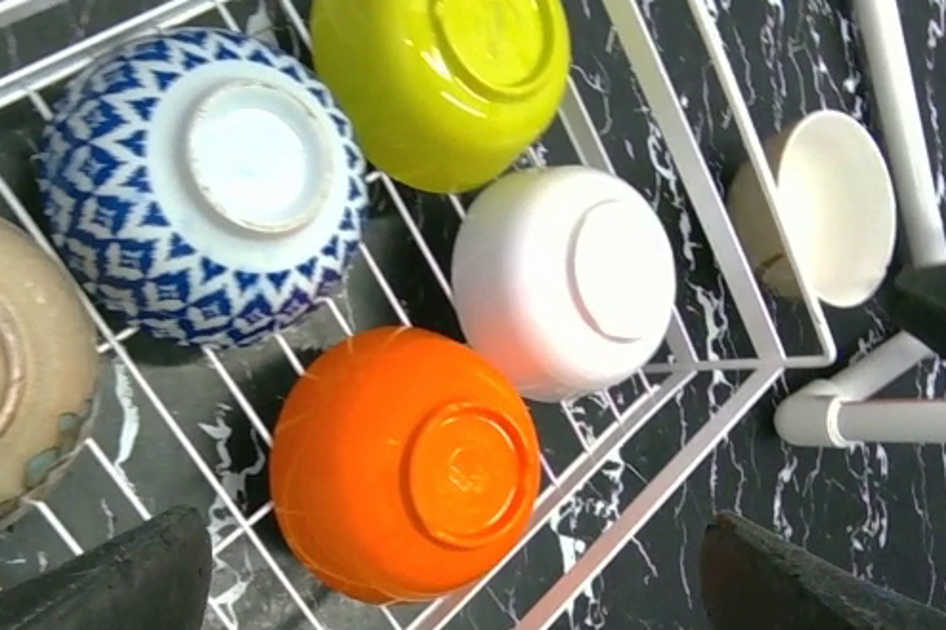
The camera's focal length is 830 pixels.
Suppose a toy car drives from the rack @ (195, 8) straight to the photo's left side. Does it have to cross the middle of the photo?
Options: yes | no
no
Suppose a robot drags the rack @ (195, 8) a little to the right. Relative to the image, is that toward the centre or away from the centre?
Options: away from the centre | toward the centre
toward the centre
